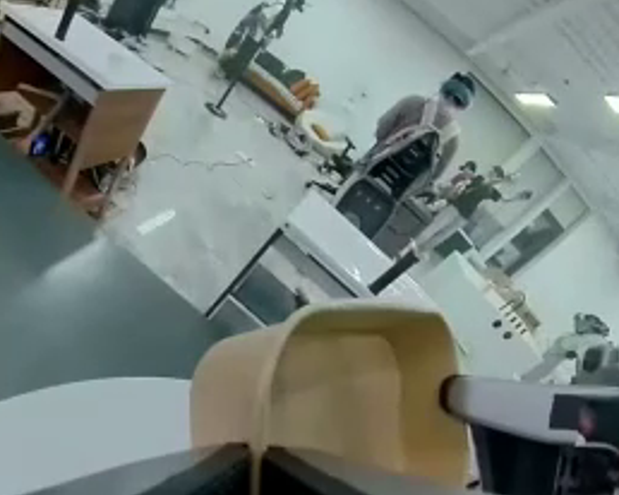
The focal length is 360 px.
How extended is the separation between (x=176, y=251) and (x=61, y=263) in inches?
34.81

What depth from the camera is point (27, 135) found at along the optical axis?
1.424 metres

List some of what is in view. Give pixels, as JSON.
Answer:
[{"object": "tub", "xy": [361, 392]}]

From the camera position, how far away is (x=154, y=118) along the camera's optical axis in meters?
2.795

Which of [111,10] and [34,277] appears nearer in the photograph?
[34,277]

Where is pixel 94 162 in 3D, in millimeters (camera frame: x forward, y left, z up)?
(1224, 809, 343)

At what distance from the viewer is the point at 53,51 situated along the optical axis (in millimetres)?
959

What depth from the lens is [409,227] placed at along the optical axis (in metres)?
3.317

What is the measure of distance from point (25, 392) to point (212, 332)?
0.636 metres

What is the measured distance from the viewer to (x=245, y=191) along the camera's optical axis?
2.944 m

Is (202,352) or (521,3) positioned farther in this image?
(521,3)

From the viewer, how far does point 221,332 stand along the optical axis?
1221 mm

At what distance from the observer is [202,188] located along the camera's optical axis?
2.503 metres

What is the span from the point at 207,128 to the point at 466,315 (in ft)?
10.849

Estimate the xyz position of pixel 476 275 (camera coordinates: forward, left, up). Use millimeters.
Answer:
(3995, -1888, -289)

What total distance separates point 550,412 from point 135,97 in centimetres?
140.0

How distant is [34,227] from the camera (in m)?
0.963

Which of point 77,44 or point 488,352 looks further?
point 488,352
